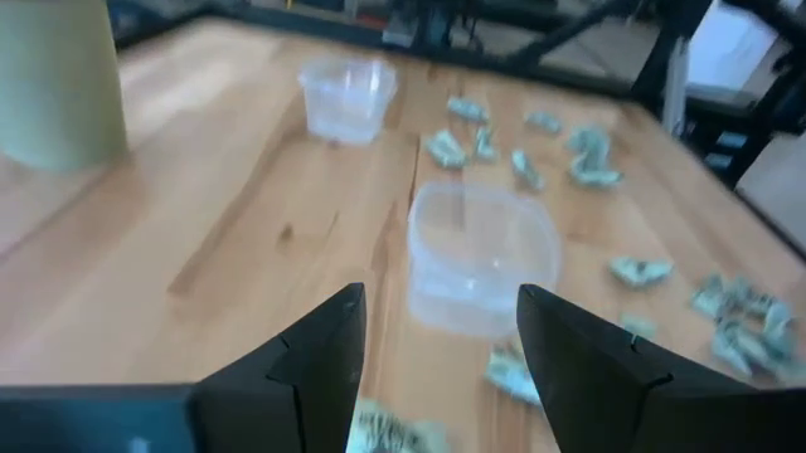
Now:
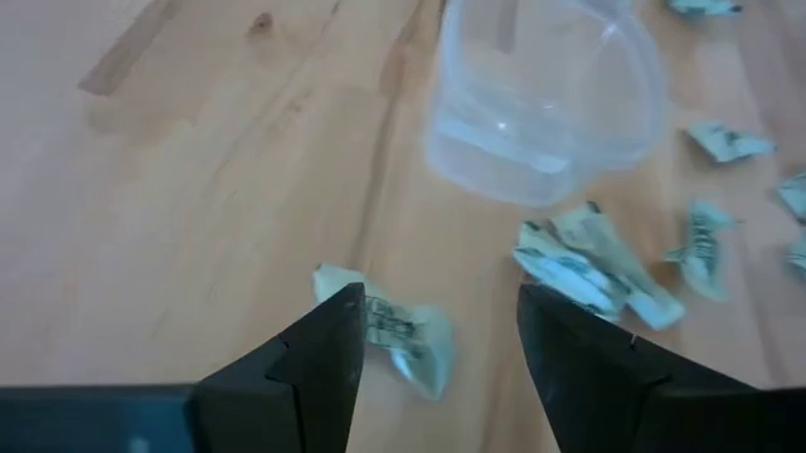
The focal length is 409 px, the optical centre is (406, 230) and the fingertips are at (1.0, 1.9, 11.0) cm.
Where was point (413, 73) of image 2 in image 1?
[395, 254]
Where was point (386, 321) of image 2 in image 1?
[394, 434]
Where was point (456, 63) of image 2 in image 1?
[420, 242]
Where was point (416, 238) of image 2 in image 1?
[411, 369]
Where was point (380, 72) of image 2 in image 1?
[372, 256]
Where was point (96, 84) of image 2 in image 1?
[177, 288]
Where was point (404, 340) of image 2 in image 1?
[410, 447]
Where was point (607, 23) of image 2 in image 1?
[518, 205]
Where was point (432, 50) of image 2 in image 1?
[406, 237]
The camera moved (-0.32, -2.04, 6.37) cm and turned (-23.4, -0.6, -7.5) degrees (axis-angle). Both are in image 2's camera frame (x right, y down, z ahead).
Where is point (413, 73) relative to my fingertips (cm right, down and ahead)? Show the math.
Match in image 1: (395, 254)
Lens distortion: small
Without the rotation = (395, 254) rotated by (23.4, 0.6, 7.5) degrees = (407, 80)
Disparity in y = 80 − 73 = 7 px, too small to triangulate
Depth by eye ≈ 20.4 cm
Right of the camera = (x − centre x) × depth ÷ focal length = (413 − 406) × 20.4 ÷ 409 = 0.3 cm
Down from the camera = (y − centre y) × depth ÷ focal length = (73 − 230) × 20.4 ÷ 409 = -7.8 cm
Offset = (right, down, depth) − fingertips = (0.3, -7.8, 20.4) − (1.0, 1.9, 11.0) = (-0.7, -9.7, 9.4) cm
Between the fingers? no
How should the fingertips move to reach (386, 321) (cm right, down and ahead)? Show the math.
Match in image 1: (394, 434)
Lens distortion: small
Without the rotation = (394, 434) rotated by (23.4, 0.6, 7.5) degrees = (386, 250)
Disparity in y = 250 − 321 = -71 px
Pixels from centre = 250 − 230 = 20 px
Depth = (focal length × move down − pixels from centre × move ahead) ÷ disparity = (409 × (-2.04) − 20 × 6.37) ÷ (-71) = (-834.36 − 127.4) ÷ (-71) = -961.76 ÷ (-71) = 13.5 cm
Right of the camera = (x − centre x) × depth ÷ focal length = (386 − 406) × 13.5 ÷ 409 = -0.7 cm
Down from the camera = (y − centre y) × depth ÷ focal length = (321 − 230) × 13.5 ÷ 409 = 3.0 cm
Offset = (right, down, depth) − fingertips = (-0.7, 3.0, 13.5) − (1.0, 1.9, 11.0) = (-1.7, 1.1, 2.5) cm
Between the fingers? no
